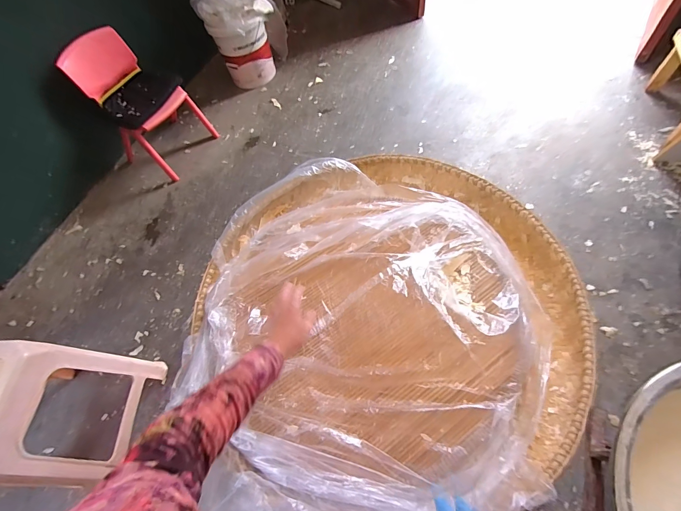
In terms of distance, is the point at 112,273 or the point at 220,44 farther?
the point at 220,44

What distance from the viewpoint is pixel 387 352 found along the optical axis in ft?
2.084

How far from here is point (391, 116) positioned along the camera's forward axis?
1.571m

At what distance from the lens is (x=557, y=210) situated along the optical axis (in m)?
1.265

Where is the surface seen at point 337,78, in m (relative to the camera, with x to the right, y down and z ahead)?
(-0.021, -0.937, 1.744)

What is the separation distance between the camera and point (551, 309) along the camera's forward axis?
69.7cm

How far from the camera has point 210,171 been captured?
1505 mm

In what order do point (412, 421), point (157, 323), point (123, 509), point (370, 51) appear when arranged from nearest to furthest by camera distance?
point (123, 509), point (412, 421), point (157, 323), point (370, 51)

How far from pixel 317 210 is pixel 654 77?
1.701 meters

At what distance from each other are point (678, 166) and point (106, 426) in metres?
2.273

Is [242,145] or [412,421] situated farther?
[242,145]

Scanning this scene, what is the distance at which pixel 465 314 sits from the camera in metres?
0.642

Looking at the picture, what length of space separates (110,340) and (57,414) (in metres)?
0.279

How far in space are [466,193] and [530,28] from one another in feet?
5.924

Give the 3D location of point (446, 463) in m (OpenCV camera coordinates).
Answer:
(0.174, 0.344, 0.558)

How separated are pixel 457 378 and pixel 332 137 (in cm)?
124.8

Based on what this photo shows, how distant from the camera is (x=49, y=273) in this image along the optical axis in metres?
1.367

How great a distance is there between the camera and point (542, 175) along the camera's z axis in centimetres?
134.7

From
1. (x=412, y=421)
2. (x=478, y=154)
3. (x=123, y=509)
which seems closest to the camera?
(x=123, y=509)

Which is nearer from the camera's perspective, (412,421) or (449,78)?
(412,421)

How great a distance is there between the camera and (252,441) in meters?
0.579

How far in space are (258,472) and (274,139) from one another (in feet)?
4.573

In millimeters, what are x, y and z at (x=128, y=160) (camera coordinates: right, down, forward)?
(-999, -447, 1517)
